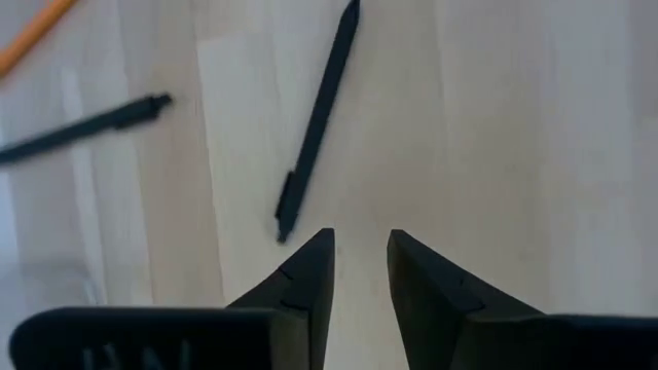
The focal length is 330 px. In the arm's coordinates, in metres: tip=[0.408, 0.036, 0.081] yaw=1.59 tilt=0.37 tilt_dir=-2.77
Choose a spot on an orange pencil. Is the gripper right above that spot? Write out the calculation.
Orange pencil: pixel (39, 21)
Going straight down, the gripper lands at: (369, 220)
Offset right in the picture ~ -0.206 m
Offset up in the picture ~ 0.125 m
Picture right, in the arm's axes = (cos(yaw), sin(yaw)) = (cos(1.59), sin(1.59)) = (-0.019, 1.000)
Picture up, in the arm's axes = (-sin(yaw), cos(yaw)) = (-1.000, -0.019)
Move = offset right * picture right + offset up * picture up = -0.206 * (-0.019, 1.000) + 0.125 * (-1.000, -0.019) = (-0.121, -0.208) m
Target = tip + move = (0.408, 0.036) + (-0.121, -0.208) = (0.287, -0.172) m
Length of the move = sqrt((-0.121)**2 + (-0.208)**2) = 0.241 m
Lined up (within 0.02 m)? 0.241 >= 0.02, so no
